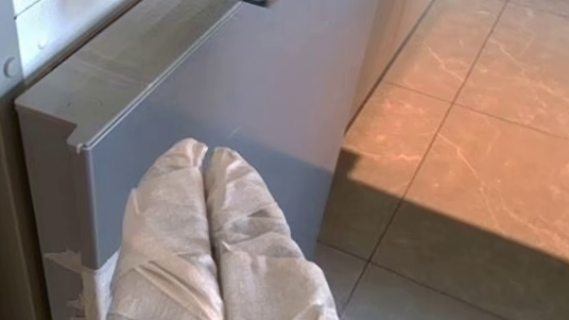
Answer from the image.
distance pixel x=4, y=296 and pixel x=361, y=28
(Unit: centimeters)
=> 58 cm.
How far back from the lens is pixel x=361, y=28 in centimeters?
=> 89 cm.
Give me the depth of pixel x=448, y=235. (Unit: centimeters)
=> 147 cm.
Compare the depth of pixel x=74, y=185 and pixel x=565, y=154. Which is farther?
=> Pixel x=565, y=154.
Give me the range from the camera to pixel x=4, y=296. (Unit: centimeters)
=> 46 cm.
Which one is closer to the lens, pixel x=565, y=98 or pixel x=374, y=55, in this image?
=> Pixel x=374, y=55.
Pixel x=74, y=185 to pixel x=565, y=98, how far in centimeters?
=> 172 cm.
